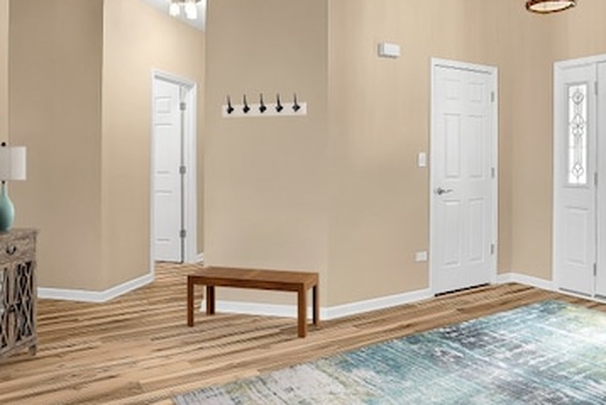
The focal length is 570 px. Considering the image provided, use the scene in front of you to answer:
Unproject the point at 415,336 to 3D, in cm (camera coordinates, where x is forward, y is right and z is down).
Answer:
(412, 81, 94)

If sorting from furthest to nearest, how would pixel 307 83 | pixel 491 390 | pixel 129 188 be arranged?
pixel 129 188
pixel 307 83
pixel 491 390

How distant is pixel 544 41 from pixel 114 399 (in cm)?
468

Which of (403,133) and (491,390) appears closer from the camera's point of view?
(491,390)

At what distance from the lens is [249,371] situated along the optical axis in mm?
3514

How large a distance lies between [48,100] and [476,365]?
4176 millimetres

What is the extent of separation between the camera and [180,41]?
6.16 metres

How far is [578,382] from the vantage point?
326 centimetres

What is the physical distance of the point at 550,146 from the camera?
17.2 ft

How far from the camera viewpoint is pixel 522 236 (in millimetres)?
5615

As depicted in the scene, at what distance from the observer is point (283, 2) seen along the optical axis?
446cm

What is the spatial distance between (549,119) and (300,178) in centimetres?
254

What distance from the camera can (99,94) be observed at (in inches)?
199

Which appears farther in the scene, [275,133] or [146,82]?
[146,82]

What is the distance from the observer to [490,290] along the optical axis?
5.39 m

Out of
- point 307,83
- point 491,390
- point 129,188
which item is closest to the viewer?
point 491,390

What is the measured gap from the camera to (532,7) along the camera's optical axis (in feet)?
10.8

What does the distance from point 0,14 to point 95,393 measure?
8.41ft

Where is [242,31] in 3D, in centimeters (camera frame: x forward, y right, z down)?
(456, -48, -140)

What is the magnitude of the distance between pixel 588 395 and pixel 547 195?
2632mm

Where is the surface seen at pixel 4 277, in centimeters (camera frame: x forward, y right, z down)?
(356, -177, 43)

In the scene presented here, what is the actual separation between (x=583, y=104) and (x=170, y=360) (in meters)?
4.06
